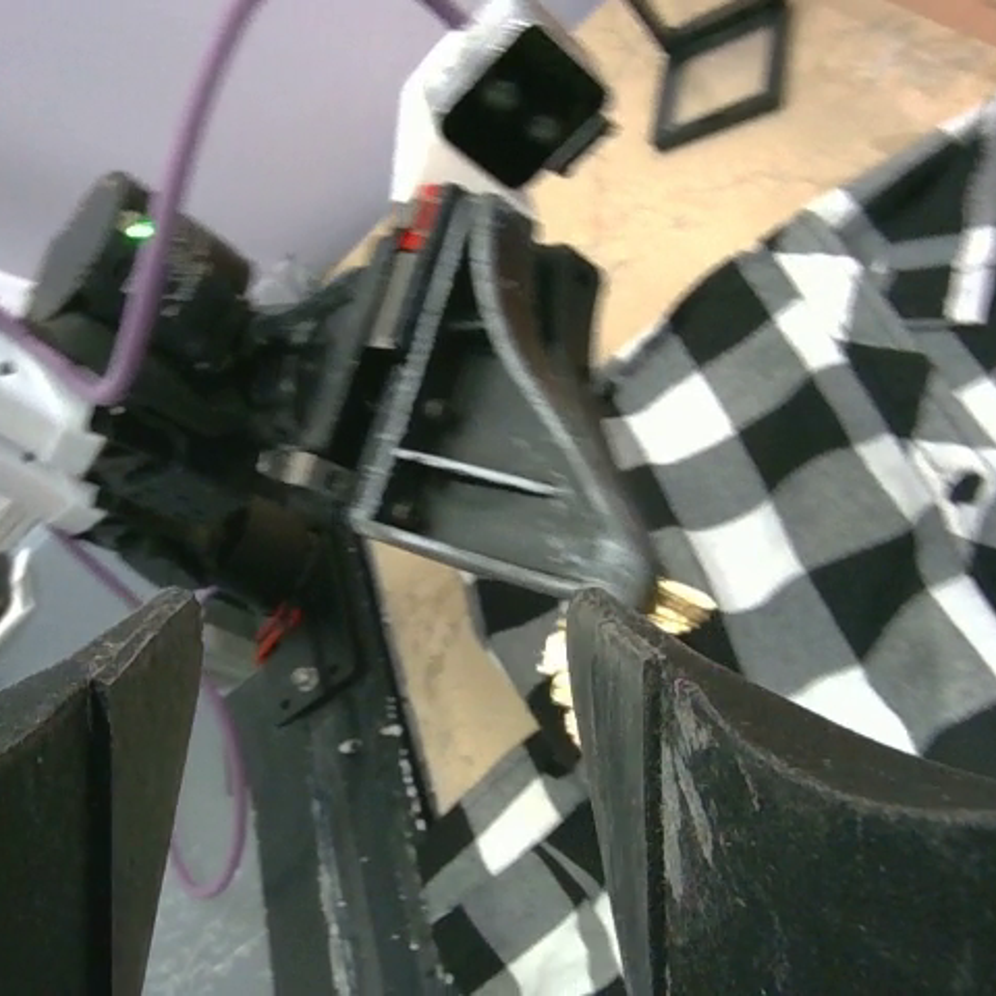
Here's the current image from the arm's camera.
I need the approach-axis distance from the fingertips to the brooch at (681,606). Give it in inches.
1.0
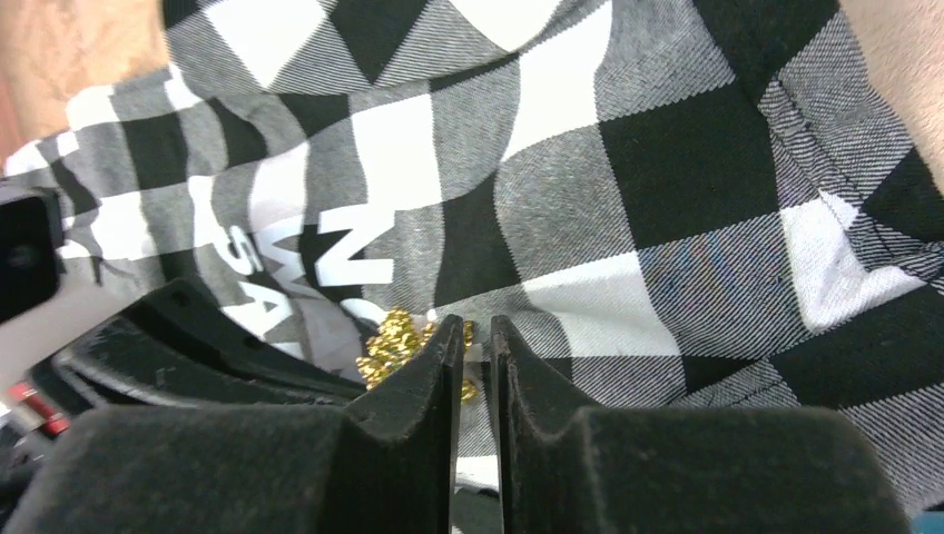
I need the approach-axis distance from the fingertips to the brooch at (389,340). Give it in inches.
0.5
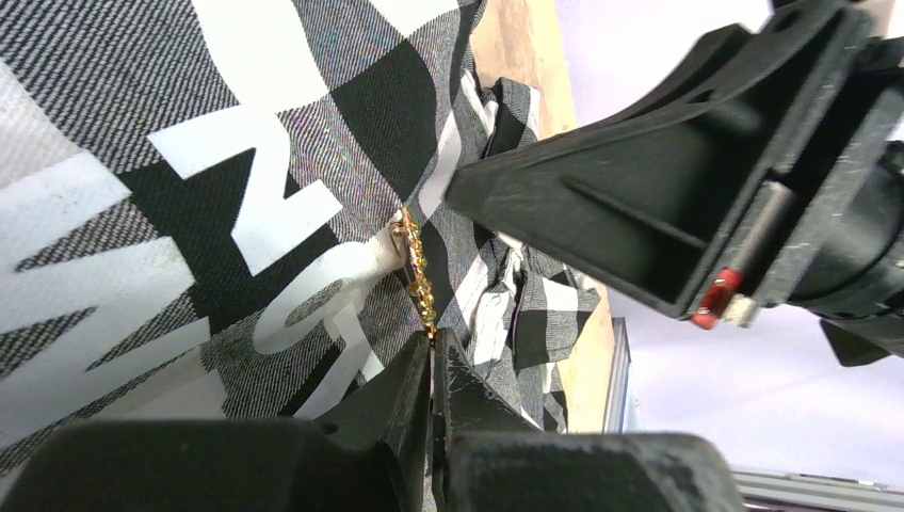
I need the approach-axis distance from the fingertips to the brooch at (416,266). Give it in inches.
0.7
